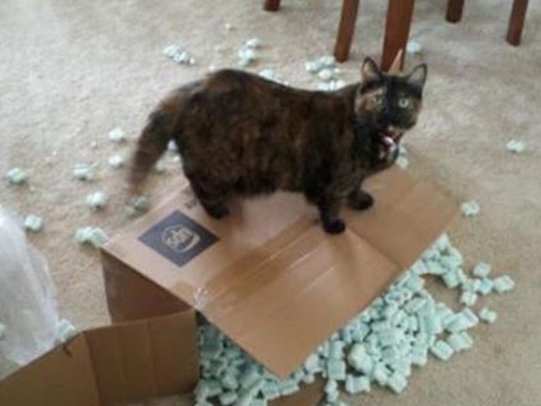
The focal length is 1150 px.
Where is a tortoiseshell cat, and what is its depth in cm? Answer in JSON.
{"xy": [283, 136], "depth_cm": 180.3}
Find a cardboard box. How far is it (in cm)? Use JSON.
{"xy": [229, 288], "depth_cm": 172.2}
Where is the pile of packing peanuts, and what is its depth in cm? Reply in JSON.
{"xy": [338, 362], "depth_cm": 184.4}
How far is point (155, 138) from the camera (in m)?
1.790
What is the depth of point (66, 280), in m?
1.971
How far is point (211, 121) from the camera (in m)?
1.769
